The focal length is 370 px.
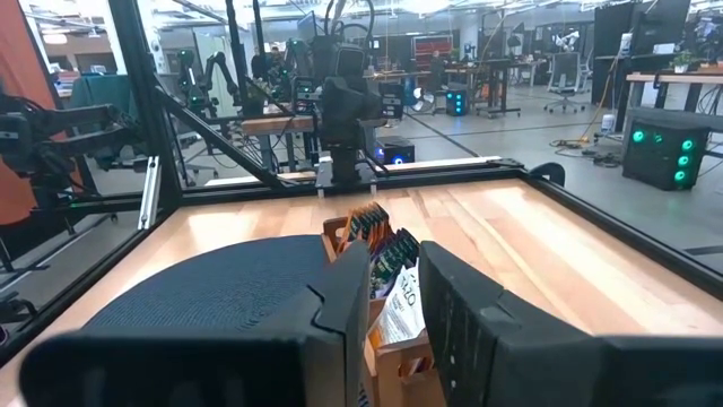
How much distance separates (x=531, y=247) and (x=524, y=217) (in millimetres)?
103

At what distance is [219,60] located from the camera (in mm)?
2279

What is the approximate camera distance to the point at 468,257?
1.570ft

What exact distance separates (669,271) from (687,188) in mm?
3233

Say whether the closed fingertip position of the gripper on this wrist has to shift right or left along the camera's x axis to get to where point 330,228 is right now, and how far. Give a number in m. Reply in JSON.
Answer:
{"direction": "left", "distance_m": 0.049}

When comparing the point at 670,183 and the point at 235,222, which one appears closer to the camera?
the point at 235,222

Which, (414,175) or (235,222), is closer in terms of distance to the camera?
(235,222)

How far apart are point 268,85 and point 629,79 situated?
3.20 meters

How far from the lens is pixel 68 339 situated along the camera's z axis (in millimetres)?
34

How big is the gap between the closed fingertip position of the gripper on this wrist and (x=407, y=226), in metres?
0.48

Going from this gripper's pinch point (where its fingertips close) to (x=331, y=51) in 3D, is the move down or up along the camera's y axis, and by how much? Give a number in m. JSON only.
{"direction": "up", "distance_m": 0.273}

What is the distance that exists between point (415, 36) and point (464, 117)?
1229 millimetres

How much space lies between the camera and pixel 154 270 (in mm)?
508

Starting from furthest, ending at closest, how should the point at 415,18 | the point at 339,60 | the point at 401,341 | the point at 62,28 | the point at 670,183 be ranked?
the point at 415,18 > the point at 62,28 > the point at 670,183 > the point at 339,60 > the point at 401,341

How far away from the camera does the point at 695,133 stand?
2.70 m

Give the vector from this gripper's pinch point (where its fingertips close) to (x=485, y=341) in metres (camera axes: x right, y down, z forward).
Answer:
(0.011, 0.005, -0.047)

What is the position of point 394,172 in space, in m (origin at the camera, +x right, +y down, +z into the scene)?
(0.071, -0.065, 0.796)

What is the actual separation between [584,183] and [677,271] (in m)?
3.08

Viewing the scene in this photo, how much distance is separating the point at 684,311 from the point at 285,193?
630 millimetres

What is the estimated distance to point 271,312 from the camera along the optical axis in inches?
15.54

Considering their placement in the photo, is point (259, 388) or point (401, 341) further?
point (401, 341)

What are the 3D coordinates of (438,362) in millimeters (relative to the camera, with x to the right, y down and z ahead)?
(18, 38, 87)

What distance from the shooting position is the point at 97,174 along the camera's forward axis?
2.73 metres

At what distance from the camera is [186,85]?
2041 mm

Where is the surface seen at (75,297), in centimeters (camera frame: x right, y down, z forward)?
(-35.8, 12.0, 45.3)

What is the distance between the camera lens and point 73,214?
735mm

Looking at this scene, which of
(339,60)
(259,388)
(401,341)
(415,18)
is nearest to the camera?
(259,388)
